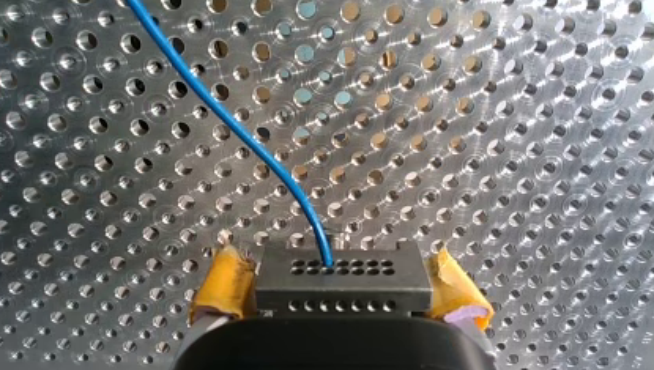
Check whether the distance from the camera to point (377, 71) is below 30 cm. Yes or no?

Yes

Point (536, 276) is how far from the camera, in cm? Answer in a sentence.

I'd say 27.9 cm.

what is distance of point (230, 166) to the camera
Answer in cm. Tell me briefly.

Depth: 24.9 cm.

